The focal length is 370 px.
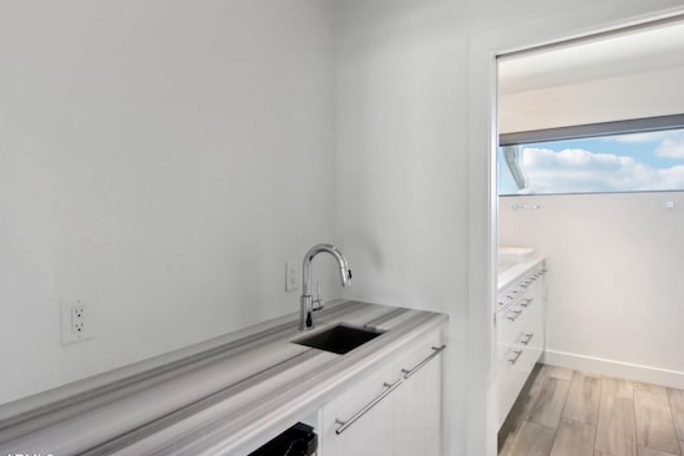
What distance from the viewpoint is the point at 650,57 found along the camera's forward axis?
2498 mm

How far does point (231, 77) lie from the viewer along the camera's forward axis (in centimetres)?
138

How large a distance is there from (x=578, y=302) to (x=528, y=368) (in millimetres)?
863

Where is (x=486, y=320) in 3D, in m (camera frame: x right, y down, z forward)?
(0.61, 0.39, 1.53)

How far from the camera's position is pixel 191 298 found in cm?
129

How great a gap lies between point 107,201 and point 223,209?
14.8 inches

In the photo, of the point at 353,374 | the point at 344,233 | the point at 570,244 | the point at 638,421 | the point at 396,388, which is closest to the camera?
the point at 353,374

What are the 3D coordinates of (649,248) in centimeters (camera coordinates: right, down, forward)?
(243, 16, 279)

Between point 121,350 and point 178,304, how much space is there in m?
0.20

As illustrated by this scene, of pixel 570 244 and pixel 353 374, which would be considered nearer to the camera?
pixel 353 374

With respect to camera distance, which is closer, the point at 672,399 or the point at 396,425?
the point at 396,425

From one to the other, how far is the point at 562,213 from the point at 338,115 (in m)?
2.37

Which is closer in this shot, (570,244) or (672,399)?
(672,399)

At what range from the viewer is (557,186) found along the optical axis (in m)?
3.22

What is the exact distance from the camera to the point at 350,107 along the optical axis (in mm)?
1872

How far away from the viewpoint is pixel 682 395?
2.61 metres

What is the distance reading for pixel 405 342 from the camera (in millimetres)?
1332

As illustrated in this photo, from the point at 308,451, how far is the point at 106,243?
77cm

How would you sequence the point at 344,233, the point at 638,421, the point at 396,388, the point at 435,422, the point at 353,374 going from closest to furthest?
the point at 353,374, the point at 396,388, the point at 435,422, the point at 344,233, the point at 638,421

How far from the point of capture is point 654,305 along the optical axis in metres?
2.79

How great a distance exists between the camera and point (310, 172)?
5.82 feet

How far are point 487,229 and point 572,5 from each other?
2.90 ft

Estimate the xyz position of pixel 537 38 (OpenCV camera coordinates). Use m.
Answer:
(0.75, -0.73, 1.37)
